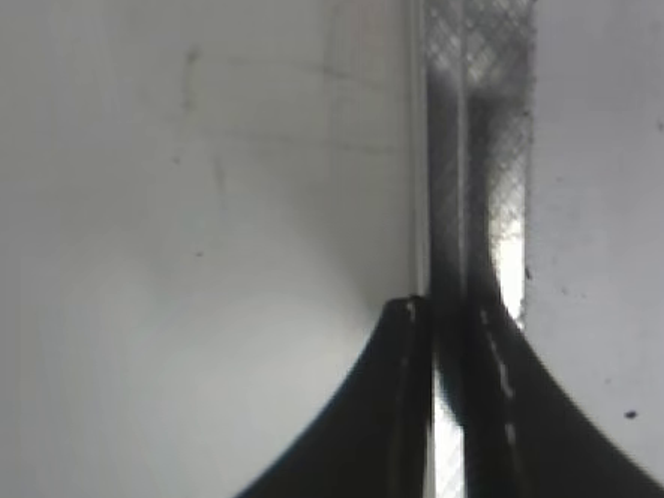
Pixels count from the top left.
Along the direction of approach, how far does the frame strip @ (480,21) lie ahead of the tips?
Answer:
The frame strip @ (480,21): 0.4 in.
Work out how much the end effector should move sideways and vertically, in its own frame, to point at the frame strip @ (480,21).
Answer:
Shift 0.2 in to the right and 2.2 in up.
